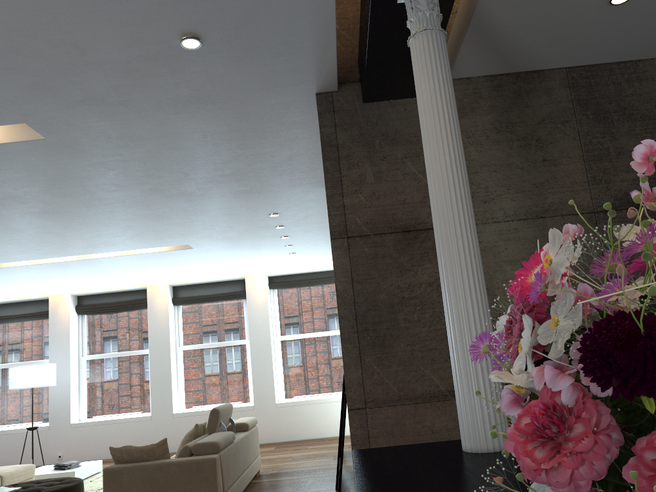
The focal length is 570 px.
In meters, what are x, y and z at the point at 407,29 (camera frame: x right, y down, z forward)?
(0.40, -1.09, 2.85)

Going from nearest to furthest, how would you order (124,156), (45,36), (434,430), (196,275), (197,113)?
(45,36), (434,430), (197,113), (124,156), (196,275)

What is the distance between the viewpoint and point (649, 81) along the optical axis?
3.60m

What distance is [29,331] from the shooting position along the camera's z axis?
10856mm

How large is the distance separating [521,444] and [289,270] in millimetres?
10108

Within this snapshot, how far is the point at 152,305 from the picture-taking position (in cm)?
1051

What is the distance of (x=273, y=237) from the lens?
7624 millimetres

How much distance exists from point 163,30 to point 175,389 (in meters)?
8.67

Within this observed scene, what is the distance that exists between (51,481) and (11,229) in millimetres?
2699

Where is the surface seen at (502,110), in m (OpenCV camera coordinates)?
(1.10, -0.86, 3.59)

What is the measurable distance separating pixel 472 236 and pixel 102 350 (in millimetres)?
10034

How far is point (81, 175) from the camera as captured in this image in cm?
468

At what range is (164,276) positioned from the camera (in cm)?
969

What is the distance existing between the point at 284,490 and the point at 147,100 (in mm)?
4430

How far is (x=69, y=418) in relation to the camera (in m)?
10.2

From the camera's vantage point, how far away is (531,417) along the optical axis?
50 cm

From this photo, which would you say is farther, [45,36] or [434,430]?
[434,430]

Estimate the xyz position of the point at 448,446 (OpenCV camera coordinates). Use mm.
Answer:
(471, 784, 2225)

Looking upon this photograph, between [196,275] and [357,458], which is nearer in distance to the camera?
[357,458]

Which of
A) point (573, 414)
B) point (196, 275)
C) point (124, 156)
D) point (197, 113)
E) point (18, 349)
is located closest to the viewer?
point (573, 414)

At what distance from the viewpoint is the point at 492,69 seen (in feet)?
11.7

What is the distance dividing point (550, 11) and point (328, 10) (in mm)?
1189

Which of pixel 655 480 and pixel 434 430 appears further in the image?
pixel 434 430
